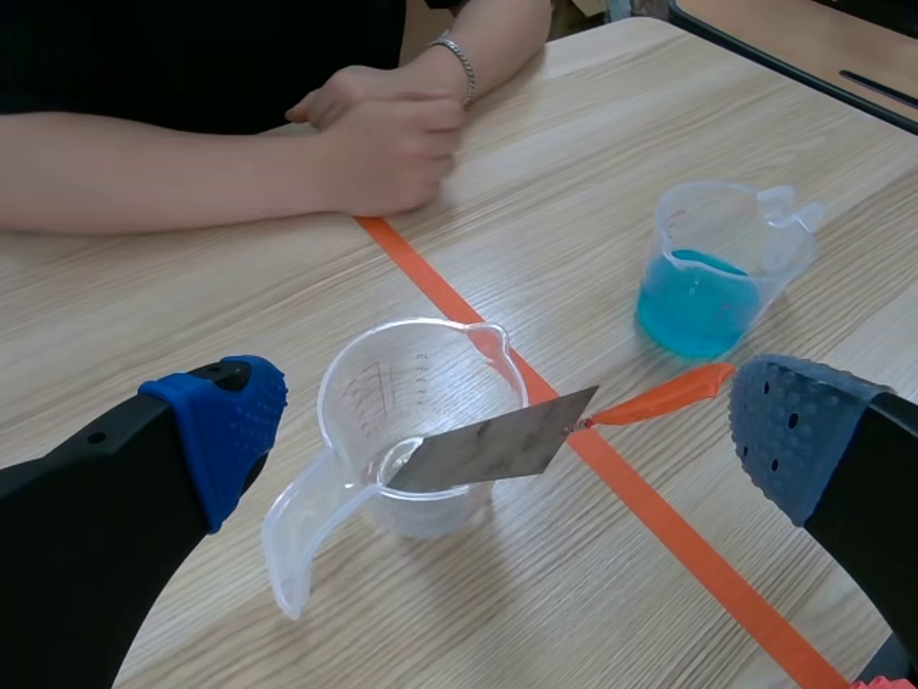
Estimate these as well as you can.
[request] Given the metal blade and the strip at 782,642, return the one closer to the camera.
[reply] The metal blade.
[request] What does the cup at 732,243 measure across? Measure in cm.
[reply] Approximately 7.7 centimetres.
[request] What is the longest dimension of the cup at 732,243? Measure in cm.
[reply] Approximately 11.2 centimetres.
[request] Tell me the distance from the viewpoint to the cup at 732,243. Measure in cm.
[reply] Approximately 38.9 centimetres.
